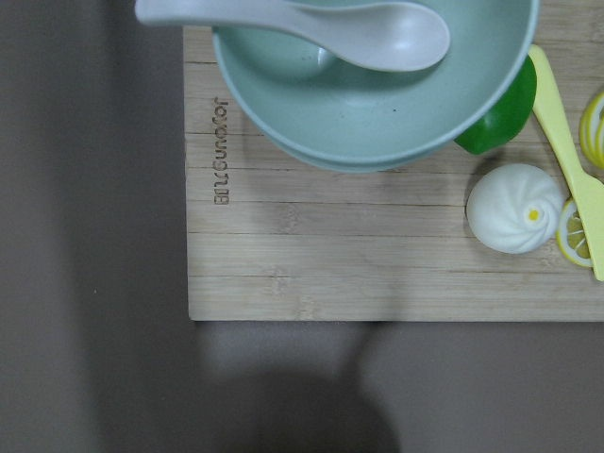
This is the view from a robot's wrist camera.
(1) Please give distance of the wooden board at (377, 268) from the green bowl at (377, 105). Use centimeters. Format: JSON
Solution: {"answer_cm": 12.2}
(2) Given the green bowl at (377, 105) and the wooden board at (377, 268), return the one farther from the camera. Format: JSON
Solution: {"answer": "wooden board"}
(3) Can you tell me whether the spot at pixel (195, 43) or the spot at pixel (5, 411) is closer to the camera? Format: JSON
Solution: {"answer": "spot at pixel (195, 43)"}
(4) Taking depth into account, what's the distance between the spot at pixel (234, 236) and the spot at pixel (493, 250) in centimeters? Format: JSON
Solution: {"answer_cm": 18.4}
(5) If I'm looking through this camera, how far away is the spot at pixel (589, 345) in centimeters? Format: JSON
Solution: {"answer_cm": 33.6}
